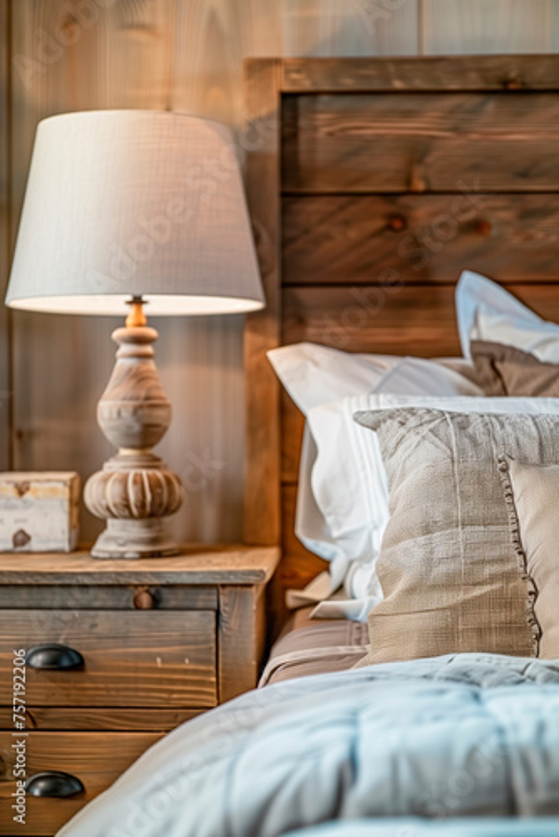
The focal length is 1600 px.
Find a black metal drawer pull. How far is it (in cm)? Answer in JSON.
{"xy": [54, 784], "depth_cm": 210.9}
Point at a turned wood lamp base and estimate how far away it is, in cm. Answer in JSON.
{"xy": [134, 462], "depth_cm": 226.2}
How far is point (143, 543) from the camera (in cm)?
223.3
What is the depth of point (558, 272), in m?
2.438
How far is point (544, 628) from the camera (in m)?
1.761
